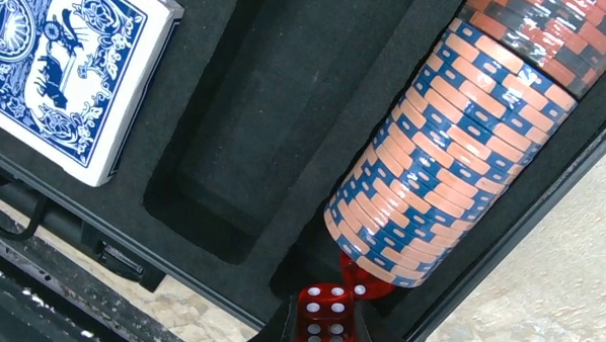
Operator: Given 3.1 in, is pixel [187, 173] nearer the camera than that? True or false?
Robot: False.
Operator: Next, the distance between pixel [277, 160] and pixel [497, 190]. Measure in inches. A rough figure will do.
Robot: 3
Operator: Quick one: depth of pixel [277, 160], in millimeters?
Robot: 161
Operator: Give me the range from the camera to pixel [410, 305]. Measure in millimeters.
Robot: 145
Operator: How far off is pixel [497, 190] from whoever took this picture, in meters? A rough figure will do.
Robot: 0.11
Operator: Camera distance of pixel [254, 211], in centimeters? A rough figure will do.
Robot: 17
